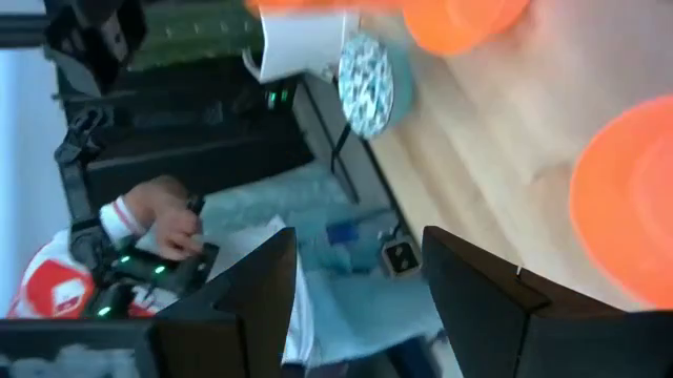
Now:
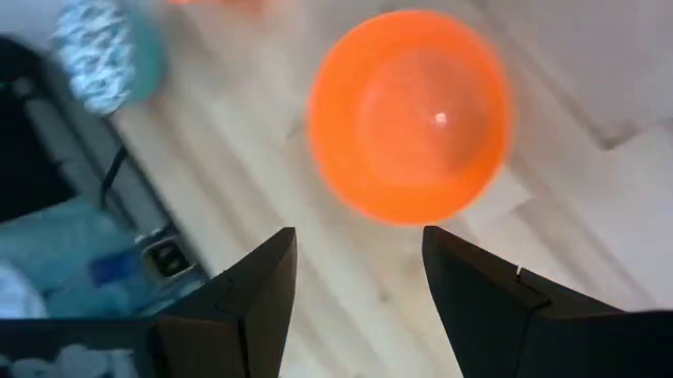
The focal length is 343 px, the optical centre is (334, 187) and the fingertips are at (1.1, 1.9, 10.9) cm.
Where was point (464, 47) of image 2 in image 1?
out of view
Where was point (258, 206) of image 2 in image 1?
[484, 221]
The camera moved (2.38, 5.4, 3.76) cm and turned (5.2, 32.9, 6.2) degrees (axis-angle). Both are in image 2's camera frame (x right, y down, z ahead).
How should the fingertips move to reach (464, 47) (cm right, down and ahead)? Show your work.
In image 1: out of view, so can't triangulate
Estimated depth ≈ 19.1 cm
Right of the camera = (x − centre x) × depth / focal length = (464 − 334) × 19.1 / 343 = 7.2 cm
Down from the camera = (y − centre y) × depth / focal length = (47 − 187) × 19.1 / 343 = -7.8 cm
From the fingertips = (right, down, depth) − fingertips = (7.2, -7.8, 19.1) − (1.1, 1.9, 10.9) = (6.1, -9.7, 8.2) cm
Would closing now pinch that exact spot? no
